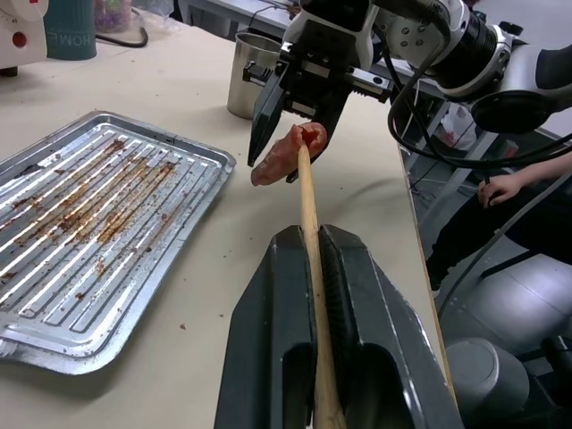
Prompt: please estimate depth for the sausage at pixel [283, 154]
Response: About 0.191 metres

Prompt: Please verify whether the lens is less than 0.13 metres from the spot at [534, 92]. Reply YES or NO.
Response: NO

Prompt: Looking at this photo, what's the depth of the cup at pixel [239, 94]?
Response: About 0.421 metres

